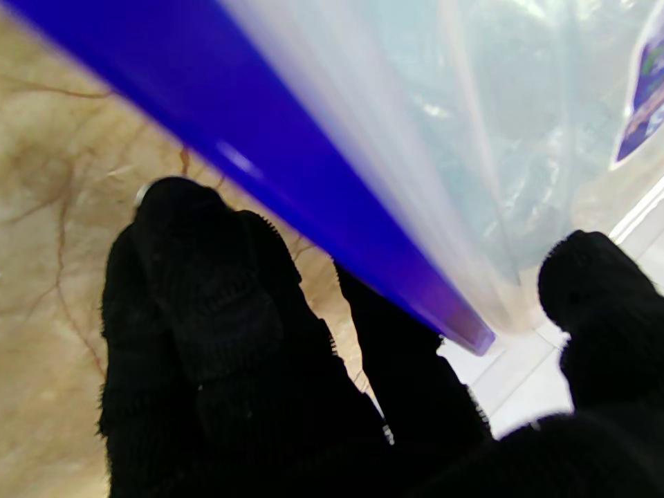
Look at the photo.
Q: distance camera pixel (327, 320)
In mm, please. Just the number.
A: 214
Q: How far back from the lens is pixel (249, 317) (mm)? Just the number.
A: 76
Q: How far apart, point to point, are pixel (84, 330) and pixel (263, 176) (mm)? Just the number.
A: 106
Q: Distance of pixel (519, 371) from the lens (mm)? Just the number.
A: 310
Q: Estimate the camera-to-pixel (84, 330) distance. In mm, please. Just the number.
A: 129
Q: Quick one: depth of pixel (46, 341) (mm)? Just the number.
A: 123
